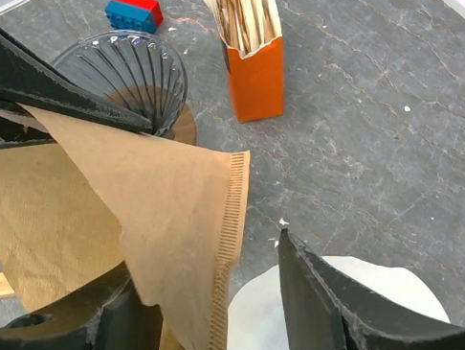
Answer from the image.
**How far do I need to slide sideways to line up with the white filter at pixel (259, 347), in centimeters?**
Around 1.7 cm to the right.

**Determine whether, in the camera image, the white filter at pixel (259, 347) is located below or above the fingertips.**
In the camera image, the white filter at pixel (259, 347) is below the fingertips.

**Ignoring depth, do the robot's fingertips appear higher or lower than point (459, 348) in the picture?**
In the picture, the robot's fingertips appear higher than point (459, 348).

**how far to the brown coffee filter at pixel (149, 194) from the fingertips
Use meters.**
I estimate 0.039 m.

